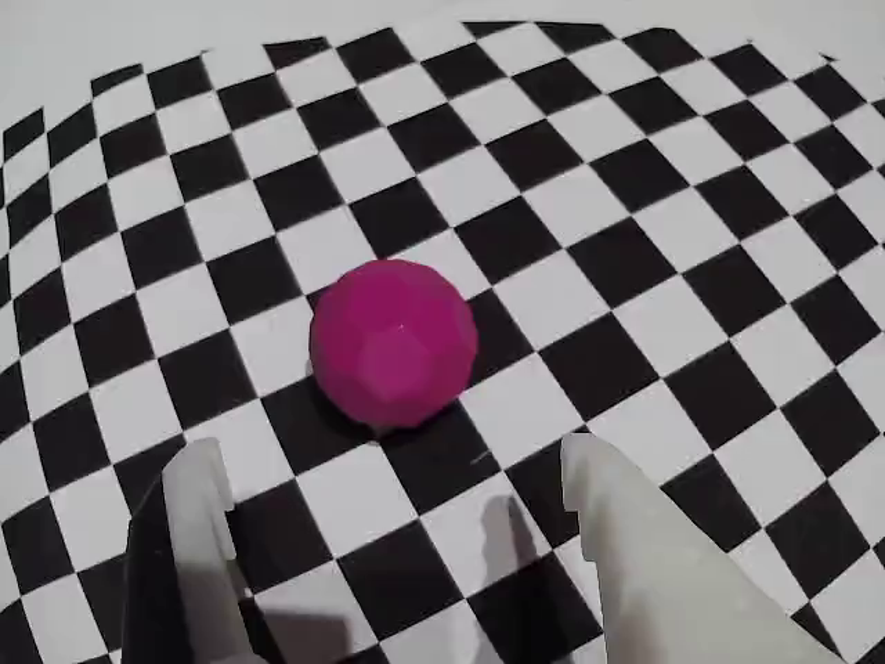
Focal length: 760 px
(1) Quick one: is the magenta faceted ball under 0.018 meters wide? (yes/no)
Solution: no
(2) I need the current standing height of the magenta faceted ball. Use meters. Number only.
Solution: 0.031
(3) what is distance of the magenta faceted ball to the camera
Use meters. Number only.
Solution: 0.137
